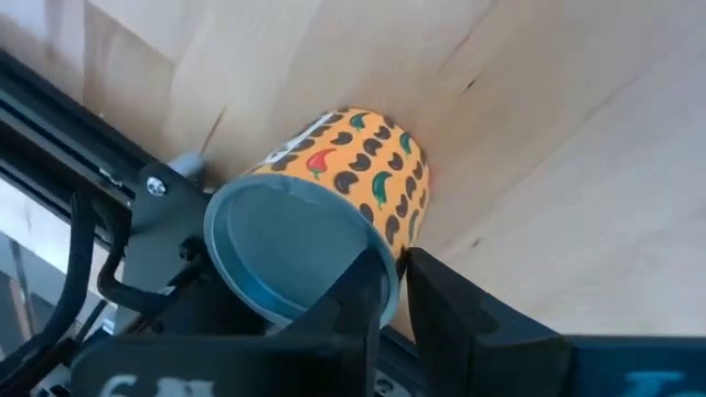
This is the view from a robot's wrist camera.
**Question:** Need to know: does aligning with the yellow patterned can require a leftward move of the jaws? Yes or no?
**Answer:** Yes

